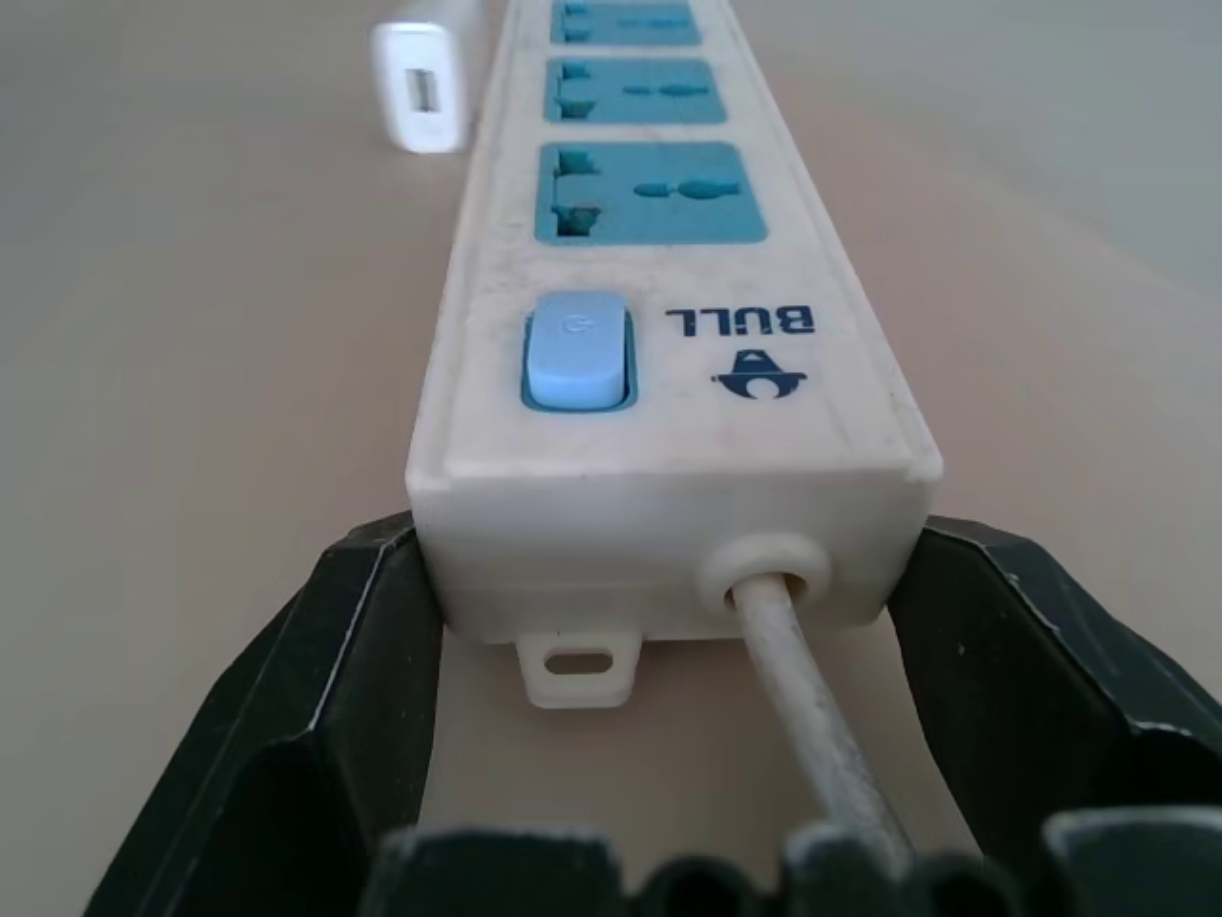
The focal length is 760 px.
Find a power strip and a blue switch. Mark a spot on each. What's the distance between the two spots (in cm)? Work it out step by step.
Power strip: at (669, 409), depth ≈ 8.4 cm
Blue switch: at (579, 329), depth ≈ 8.7 cm
Difference across the image ≈ 1.4 cm
Depth difference = 8.7 − 8.4 = 0.3 cm
Straight-line distance = √(difference across the image² + depth difference²) = √(1.4² + 0.3²) = 1.4 cm
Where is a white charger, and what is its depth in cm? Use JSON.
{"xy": [430, 52], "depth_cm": 22.7}
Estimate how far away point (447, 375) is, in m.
0.09
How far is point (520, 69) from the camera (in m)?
0.15
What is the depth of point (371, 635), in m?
0.07
